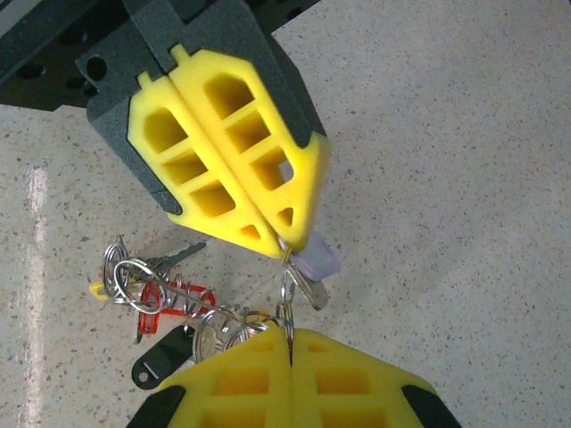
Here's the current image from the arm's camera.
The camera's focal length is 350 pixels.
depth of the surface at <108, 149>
10.4 inches
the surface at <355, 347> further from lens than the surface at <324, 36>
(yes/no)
no
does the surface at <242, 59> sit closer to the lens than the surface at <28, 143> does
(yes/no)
yes
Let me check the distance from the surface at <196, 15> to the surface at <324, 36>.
12.5 inches
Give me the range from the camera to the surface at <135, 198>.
10.2 inches
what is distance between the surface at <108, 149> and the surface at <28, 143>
2.1 inches
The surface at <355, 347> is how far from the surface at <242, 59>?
9.6 inches
